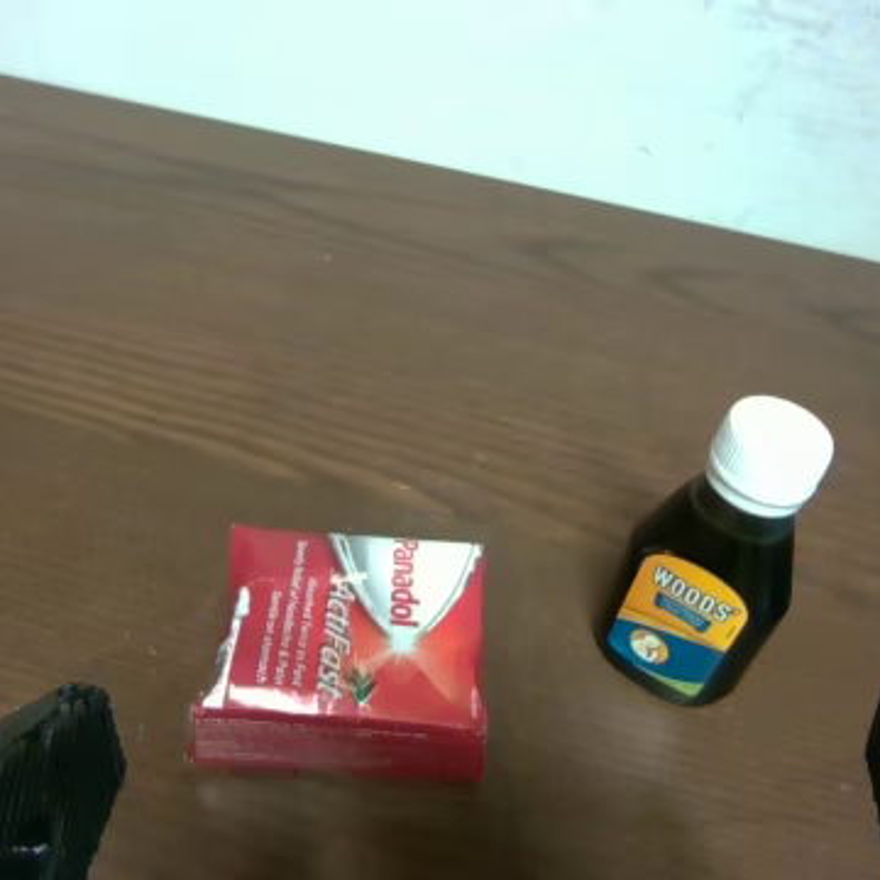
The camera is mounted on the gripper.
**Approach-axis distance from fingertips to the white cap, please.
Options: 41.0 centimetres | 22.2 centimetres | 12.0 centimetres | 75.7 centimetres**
12.0 centimetres

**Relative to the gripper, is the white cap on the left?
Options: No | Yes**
No

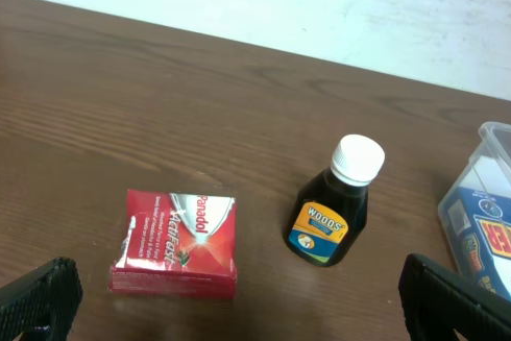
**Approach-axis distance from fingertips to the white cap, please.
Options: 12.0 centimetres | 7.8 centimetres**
12.0 centimetres

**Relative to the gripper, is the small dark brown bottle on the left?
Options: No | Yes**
No

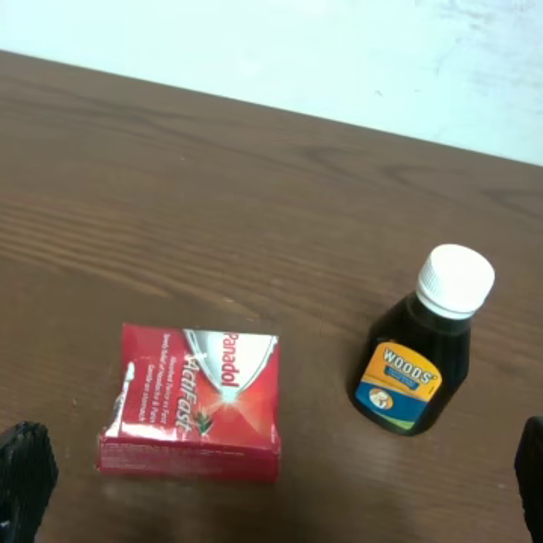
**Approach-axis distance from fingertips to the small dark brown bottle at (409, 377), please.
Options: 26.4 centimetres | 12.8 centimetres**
12.8 centimetres

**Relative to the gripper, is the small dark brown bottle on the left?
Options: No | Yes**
No

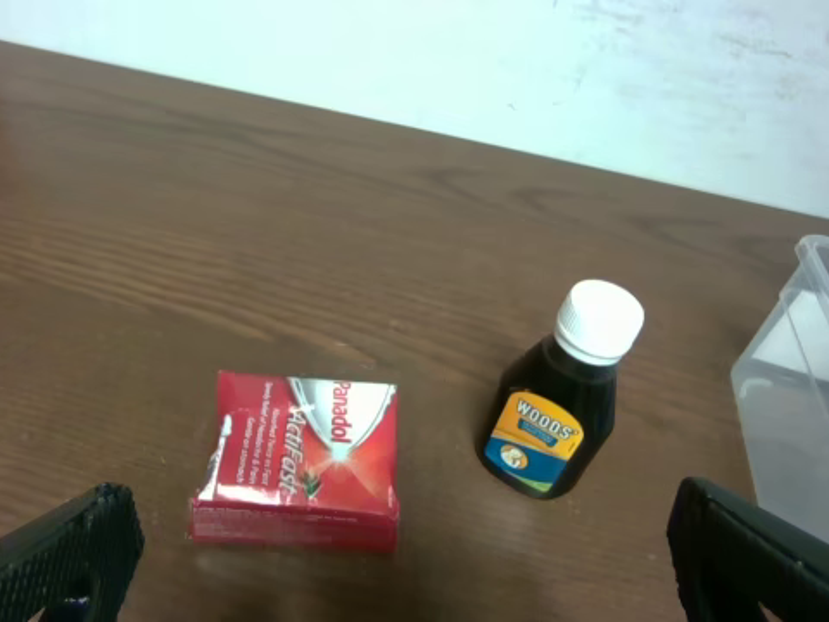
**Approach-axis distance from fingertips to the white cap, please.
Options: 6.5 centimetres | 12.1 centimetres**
12.1 centimetres

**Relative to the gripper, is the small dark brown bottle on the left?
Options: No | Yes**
No

